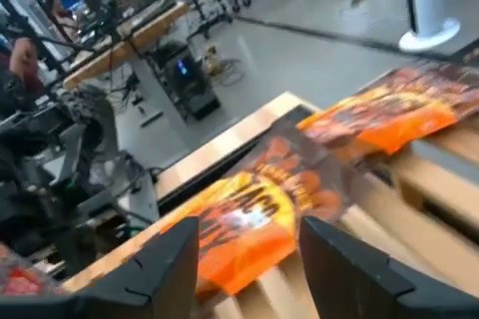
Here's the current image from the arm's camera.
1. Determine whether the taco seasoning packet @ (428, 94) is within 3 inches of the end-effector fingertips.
no
